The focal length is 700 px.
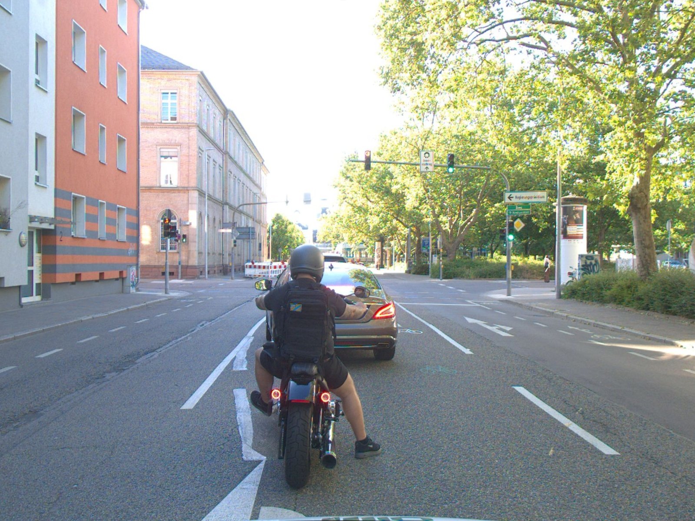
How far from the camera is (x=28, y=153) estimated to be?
19.6 metres

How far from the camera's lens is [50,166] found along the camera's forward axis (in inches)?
840

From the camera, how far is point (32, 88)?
65.7 ft

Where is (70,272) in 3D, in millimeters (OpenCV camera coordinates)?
(-9106, 382, 22931)

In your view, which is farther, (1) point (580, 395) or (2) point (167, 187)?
(2) point (167, 187)

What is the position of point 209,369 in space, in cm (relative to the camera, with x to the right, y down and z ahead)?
(-192, 144, 969)

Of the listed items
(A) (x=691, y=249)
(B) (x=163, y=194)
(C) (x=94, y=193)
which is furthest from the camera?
(B) (x=163, y=194)

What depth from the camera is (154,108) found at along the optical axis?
47.9m

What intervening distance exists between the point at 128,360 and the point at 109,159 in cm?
1789

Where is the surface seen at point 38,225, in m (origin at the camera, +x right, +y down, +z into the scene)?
(-9.05, -0.97, 20.45)

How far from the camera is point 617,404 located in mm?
7640

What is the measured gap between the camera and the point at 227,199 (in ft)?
198

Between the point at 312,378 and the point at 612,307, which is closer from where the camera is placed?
the point at 312,378

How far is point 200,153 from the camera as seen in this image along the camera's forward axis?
164 feet

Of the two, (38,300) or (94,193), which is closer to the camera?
(38,300)

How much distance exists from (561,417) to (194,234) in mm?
43049

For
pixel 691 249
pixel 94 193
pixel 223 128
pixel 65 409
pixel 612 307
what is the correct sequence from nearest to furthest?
pixel 65 409 → pixel 691 249 → pixel 612 307 → pixel 94 193 → pixel 223 128

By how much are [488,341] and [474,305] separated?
10.9m

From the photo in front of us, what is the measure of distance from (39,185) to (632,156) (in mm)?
16749

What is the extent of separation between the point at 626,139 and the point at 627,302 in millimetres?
4748

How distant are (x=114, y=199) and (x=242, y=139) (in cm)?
4457

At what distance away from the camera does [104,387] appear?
28.2 feet

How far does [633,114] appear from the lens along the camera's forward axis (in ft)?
69.3
